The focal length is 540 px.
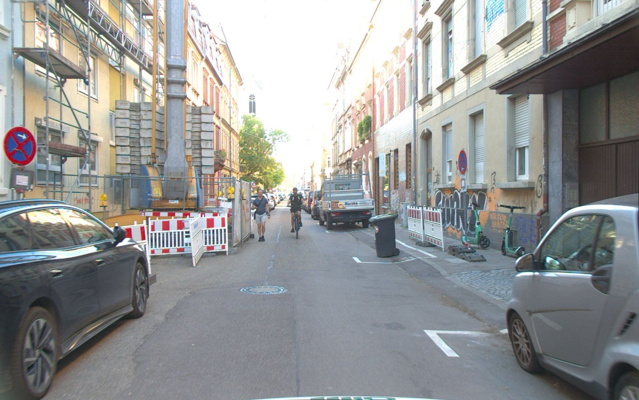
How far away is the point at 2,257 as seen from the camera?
4.00 metres

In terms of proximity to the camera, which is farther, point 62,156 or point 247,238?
point 247,238

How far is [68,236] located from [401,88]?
23444 millimetres

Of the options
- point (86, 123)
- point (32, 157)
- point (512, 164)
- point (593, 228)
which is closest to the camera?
point (593, 228)

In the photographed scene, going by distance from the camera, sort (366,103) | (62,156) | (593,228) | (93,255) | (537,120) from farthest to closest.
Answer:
1. (366,103)
2. (62,156)
3. (537,120)
4. (93,255)
5. (593,228)

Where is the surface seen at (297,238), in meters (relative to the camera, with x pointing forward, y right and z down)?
(19.36, -0.98, 1.43)

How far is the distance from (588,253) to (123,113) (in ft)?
53.8

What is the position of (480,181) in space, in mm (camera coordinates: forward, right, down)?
(16211, 4708, -443)

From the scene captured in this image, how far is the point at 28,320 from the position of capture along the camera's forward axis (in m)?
4.10

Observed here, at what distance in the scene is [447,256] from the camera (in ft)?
43.3

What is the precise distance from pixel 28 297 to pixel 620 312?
435 centimetres

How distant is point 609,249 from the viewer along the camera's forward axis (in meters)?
3.73

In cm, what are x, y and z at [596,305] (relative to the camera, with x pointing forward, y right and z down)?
(368, 186, 71)

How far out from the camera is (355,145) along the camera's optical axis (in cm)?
4546

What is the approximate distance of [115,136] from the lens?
20.2 m

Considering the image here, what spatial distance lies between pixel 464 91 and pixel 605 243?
14239 millimetres

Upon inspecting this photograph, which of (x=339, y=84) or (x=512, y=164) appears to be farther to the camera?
(x=339, y=84)

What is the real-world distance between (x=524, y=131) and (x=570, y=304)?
9889 mm

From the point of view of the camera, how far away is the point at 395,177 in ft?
93.9

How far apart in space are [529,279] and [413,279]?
19.3ft

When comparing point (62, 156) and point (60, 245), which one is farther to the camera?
point (62, 156)

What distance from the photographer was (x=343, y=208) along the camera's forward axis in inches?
948

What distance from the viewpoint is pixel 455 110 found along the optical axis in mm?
18203
